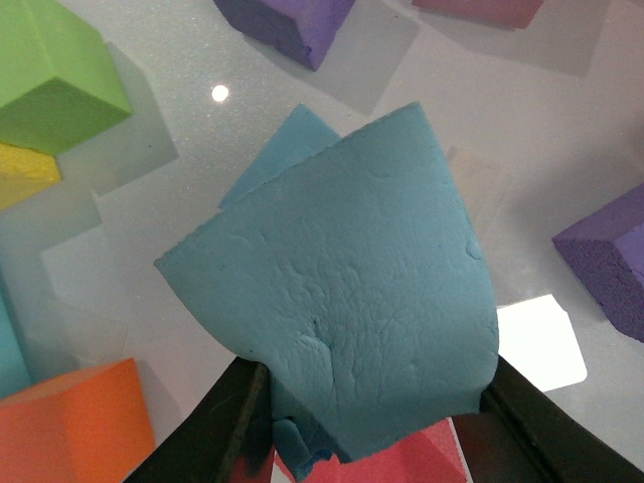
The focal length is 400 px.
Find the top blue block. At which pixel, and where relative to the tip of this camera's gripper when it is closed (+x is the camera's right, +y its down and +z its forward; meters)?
(342,303), offset (-0.005, -0.010, -0.023)

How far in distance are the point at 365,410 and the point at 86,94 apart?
8.60 inches

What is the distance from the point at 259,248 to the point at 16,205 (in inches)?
10.60

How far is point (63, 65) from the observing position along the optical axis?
0.644 feet

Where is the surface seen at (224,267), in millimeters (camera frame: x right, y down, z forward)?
(-19, 4, 79)

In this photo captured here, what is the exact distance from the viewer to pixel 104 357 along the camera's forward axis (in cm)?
25.4

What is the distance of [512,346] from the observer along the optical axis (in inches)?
8.54

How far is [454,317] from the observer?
0.076 meters

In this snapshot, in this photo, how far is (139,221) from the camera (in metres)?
0.251

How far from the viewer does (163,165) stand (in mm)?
249

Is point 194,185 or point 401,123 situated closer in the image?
point 401,123

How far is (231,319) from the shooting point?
0.080m

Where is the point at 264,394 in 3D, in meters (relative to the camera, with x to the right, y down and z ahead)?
(-0.011, 0.028, 0.076)

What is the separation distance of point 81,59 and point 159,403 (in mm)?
201

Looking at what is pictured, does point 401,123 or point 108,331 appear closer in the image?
point 401,123

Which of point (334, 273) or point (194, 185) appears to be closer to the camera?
point (334, 273)

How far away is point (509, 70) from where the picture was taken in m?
0.218

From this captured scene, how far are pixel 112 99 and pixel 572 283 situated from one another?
27.7 centimetres
